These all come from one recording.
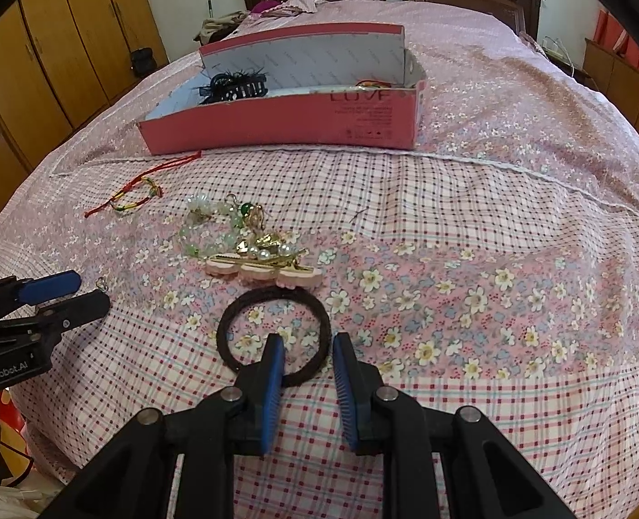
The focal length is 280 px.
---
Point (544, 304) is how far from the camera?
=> About 10.2 cm
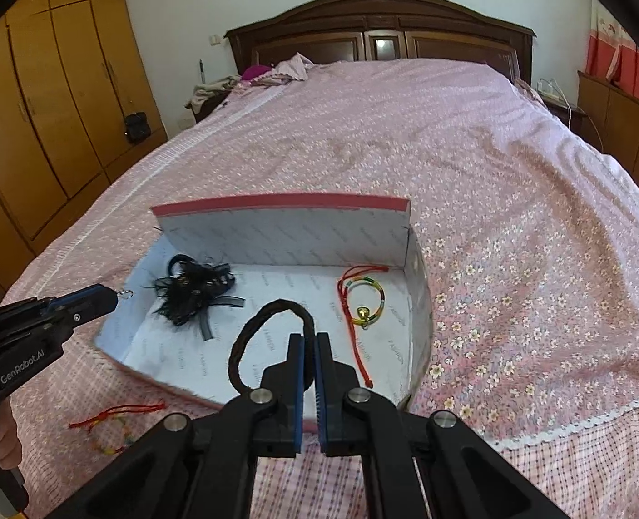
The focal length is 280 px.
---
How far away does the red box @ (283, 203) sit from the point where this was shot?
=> About 23.8 cm
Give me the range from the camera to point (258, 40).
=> About 142.7 cm
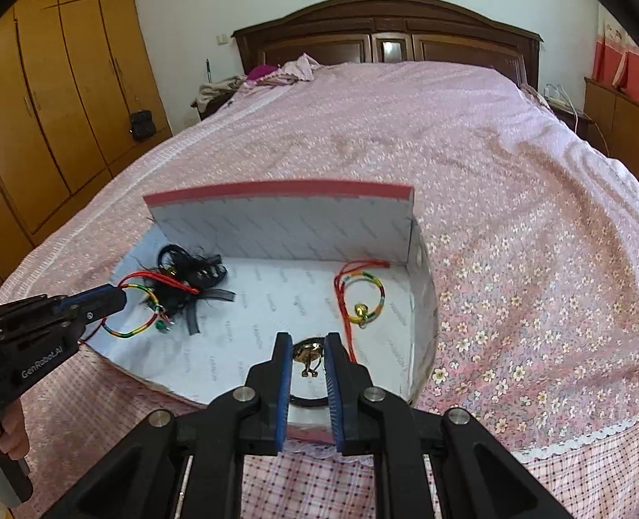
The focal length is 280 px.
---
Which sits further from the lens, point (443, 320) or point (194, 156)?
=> Point (194, 156)
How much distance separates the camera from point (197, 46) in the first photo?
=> About 167.2 cm
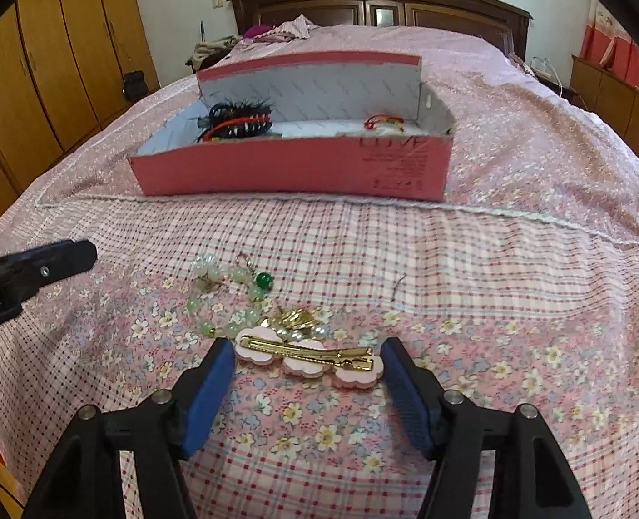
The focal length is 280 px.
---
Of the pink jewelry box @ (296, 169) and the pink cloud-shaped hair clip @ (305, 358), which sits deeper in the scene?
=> The pink jewelry box
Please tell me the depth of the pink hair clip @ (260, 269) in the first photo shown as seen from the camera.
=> About 13.8 cm
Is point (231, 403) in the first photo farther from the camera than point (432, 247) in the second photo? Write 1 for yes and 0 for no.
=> 0
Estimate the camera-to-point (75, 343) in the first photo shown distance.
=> About 12.6 cm
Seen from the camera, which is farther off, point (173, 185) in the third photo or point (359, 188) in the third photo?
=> Point (173, 185) in the third photo
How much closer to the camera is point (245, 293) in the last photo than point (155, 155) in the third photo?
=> 53.8 cm
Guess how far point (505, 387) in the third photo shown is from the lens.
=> About 14.3 cm
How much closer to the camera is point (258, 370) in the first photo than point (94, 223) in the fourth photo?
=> 12.7 cm
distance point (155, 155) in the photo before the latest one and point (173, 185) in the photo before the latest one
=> About 33.5 cm
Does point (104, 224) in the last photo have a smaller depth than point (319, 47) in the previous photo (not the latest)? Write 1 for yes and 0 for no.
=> 1
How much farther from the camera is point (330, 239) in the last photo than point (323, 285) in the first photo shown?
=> 3.1 cm
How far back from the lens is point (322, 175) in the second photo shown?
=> About 43.1 cm
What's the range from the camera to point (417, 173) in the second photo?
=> About 39.7 cm
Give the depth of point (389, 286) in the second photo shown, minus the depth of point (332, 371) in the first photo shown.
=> 14.2 cm
